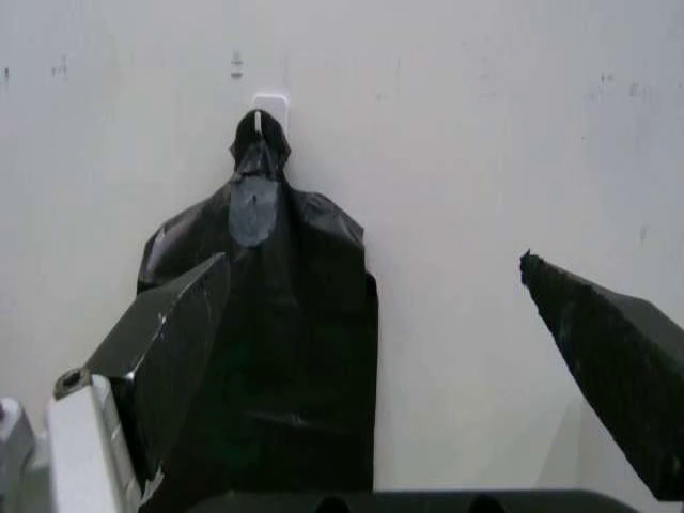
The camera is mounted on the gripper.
How much distance lies between point 360,213 and point 142,100, point to point? Report lengths in cm.
Answer:
32.8 centimeters
Between point 296,480 and point 142,100, how much farther out is the latter? Report lengths in cm.
Answer:
7.3 centimeters
Estimate the camera's range to point 124,55. Report lengths in cm.
Answer:
48.5 centimeters
